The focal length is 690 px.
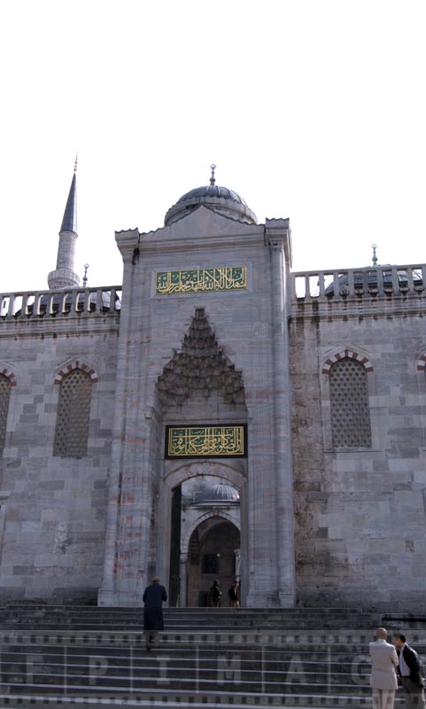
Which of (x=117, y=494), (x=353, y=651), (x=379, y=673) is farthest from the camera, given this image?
(x=117, y=494)

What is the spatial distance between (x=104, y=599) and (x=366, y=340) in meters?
7.93

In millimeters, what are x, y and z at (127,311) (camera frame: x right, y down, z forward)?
(-1934, -977, 15797)

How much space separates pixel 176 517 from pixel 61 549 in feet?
8.72

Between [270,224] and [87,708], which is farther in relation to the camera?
[270,224]

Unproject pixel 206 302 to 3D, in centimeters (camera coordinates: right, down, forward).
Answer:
(-14, -116, 1560)

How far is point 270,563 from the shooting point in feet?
44.1

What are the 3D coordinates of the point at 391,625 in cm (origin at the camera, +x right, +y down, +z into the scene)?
(301, 457, 1173)

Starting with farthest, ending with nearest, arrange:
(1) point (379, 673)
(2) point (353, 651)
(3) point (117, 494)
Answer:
(3) point (117, 494) > (2) point (353, 651) > (1) point (379, 673)

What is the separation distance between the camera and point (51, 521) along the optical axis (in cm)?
1567

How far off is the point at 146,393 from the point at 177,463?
1.80m

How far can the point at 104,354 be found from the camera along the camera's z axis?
55.6 feet

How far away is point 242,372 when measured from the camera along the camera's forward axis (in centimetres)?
1490

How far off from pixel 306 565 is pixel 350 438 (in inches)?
114

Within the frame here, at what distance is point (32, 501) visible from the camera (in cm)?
1589

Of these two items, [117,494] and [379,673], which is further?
[117,494]

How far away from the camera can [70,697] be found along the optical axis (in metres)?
8.32

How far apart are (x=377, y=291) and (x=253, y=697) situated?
1023 centimetres

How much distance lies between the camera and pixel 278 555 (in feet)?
43.9

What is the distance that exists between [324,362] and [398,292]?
2.36 metres

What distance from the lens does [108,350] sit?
1697cm

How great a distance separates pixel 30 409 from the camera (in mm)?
16750

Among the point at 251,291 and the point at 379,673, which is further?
the point at 251,291
